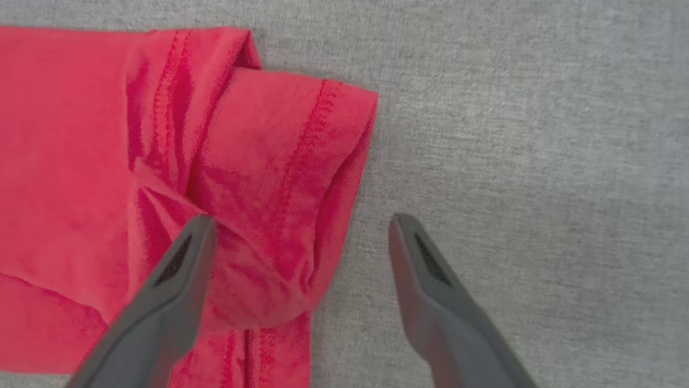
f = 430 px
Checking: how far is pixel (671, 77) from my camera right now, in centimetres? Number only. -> 14
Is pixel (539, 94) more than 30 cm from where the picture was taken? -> No
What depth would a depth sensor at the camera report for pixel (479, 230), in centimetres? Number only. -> 14
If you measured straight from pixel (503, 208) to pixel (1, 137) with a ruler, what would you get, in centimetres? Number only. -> 18
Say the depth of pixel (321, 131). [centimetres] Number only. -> 13
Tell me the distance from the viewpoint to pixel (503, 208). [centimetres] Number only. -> 14
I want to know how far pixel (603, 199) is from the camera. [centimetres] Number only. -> 14
